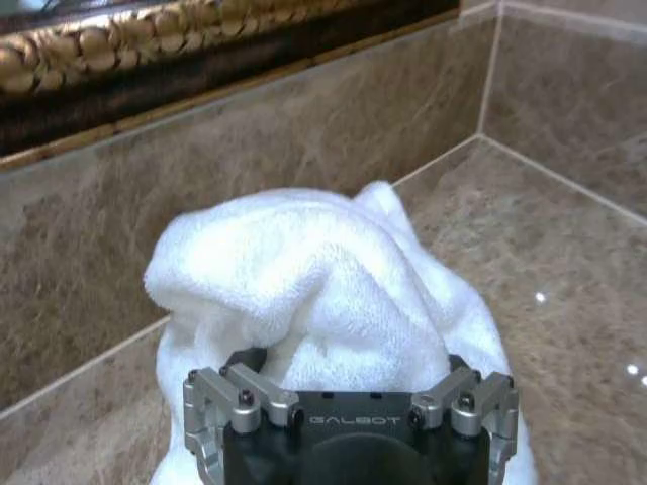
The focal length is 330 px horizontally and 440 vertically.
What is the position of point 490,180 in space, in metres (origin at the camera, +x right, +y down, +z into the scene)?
(0.174, -0.053, 0.360)

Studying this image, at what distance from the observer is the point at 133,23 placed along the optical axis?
173 millimetres

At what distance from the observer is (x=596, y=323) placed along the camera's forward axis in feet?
0.812

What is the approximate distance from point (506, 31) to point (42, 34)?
39.1 cm

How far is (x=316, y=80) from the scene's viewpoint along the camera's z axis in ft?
0.817

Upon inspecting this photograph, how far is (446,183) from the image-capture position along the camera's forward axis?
1.174 feet

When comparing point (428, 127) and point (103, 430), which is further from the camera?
point (428, 127)

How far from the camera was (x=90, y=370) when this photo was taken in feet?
0.765

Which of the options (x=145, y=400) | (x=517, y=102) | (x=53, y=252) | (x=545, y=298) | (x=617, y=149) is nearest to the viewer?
(x=53, y=252)

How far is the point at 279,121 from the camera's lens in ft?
0.800

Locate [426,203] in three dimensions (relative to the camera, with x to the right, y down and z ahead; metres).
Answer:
(0.098, -0.033, 0.340)

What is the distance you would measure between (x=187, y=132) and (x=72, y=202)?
0.070 meters

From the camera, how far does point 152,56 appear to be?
184mm

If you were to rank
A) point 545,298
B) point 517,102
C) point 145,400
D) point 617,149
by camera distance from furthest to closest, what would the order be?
1. point 517,102
2. point 617,149
3. point 545,298
4. point 145,400

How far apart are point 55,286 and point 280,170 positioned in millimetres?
155

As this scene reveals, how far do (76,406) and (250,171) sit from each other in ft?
0.546

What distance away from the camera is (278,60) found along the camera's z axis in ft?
0.753

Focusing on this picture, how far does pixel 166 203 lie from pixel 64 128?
6.0 centimetres

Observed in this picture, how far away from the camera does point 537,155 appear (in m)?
0.365

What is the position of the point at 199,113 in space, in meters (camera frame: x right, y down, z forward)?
(-0.083, -0.063, 0.210)

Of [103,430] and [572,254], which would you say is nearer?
[103,430]

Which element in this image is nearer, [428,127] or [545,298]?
[545,298]

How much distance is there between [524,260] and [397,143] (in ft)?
0.455
